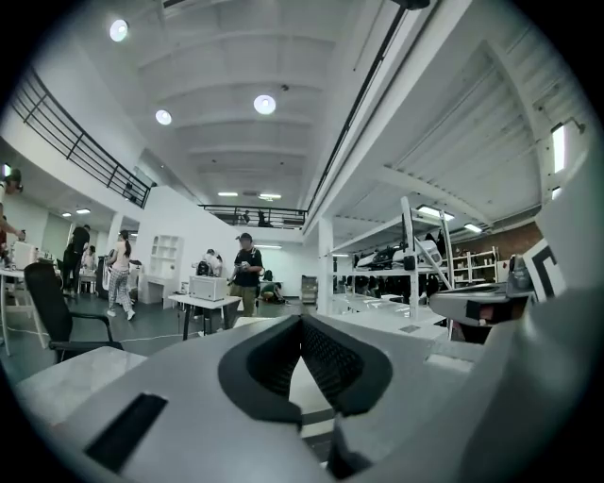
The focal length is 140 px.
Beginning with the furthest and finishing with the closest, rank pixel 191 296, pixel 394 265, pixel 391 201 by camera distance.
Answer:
pixel 391 201 → pixel 191 296 → pixel 394 265

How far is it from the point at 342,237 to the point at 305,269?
198.6 centimetres

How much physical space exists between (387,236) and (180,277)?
14.361 ft

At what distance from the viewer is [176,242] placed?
9.780ft

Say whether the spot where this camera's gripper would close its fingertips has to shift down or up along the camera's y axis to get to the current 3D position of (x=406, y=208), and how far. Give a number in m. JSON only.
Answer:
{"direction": "up", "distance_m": 0.313}

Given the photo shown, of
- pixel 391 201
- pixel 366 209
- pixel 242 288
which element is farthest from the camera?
pixel 366 209

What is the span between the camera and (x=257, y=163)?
4964 millimetres

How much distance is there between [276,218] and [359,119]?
4.535 m

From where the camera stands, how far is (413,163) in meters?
1.555

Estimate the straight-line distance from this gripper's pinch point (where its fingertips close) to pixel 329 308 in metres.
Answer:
2.935

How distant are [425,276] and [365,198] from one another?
5.958 ft

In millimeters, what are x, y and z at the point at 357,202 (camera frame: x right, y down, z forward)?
(1149, -835, 2772)

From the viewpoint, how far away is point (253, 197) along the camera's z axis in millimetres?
6134

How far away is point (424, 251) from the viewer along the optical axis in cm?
88.9

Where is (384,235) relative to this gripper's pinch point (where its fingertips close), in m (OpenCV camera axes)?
(0.905, -0.134, 1.328)

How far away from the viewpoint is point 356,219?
11.826 ft

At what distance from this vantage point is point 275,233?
202.16 inches

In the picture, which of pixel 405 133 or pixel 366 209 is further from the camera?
pixel 366 209

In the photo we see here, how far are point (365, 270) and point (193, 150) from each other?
6.424 m

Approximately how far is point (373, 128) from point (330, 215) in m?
1.970

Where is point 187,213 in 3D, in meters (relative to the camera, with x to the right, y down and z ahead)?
(-3.080, -0.785, 3.205)

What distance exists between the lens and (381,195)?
2.422 meters

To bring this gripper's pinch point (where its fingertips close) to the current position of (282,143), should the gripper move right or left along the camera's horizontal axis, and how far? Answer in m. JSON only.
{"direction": "left", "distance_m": 0.638}

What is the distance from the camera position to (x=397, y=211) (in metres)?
2.984

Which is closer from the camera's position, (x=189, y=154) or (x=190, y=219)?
(x=190, y=219)

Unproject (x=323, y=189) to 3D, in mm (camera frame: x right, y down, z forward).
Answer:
(406, -1006, 2557)

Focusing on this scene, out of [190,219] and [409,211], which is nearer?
[409,211]
